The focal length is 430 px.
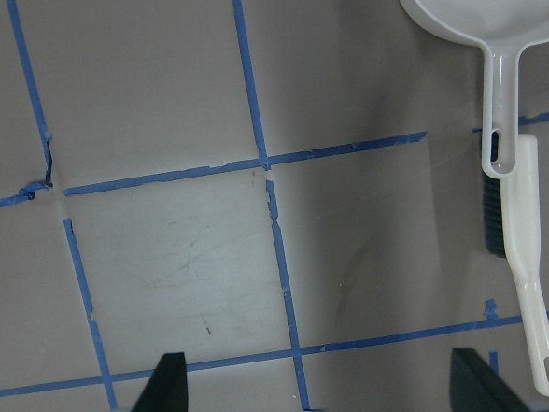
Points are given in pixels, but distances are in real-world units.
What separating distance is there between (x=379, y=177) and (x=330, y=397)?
284 millimetres

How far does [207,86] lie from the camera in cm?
48.2

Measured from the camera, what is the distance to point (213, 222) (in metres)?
0.509

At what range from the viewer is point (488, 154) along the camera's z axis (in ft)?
1.321

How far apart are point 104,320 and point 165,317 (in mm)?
76

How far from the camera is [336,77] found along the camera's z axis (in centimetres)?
47.8

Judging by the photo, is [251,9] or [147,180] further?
[147,180]

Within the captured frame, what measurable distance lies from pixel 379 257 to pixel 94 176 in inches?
13.58

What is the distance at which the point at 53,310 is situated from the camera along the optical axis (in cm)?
53.1

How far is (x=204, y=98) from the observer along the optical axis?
48.4 cm

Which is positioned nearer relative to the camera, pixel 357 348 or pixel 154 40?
pixel 154 40

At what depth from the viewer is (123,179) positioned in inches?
19.76

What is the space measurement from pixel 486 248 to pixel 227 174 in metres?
0.318

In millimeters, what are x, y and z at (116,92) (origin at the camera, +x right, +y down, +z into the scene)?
(-176, -127, 484)

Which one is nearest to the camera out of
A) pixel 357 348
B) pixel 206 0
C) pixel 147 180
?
pixel 206 0

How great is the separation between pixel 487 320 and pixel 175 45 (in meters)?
0.488

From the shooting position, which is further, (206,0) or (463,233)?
(463,233)

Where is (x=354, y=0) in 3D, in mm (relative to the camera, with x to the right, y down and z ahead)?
(86, -221, 464)

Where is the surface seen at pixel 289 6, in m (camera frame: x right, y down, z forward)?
(0.017, -0.215, 0.466)

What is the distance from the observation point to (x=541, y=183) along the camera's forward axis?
0.495 meters

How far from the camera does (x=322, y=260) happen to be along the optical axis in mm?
515

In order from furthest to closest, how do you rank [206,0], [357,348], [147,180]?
[357,348], [147,180], [206,0]

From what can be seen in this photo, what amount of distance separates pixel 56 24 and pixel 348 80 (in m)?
0.324
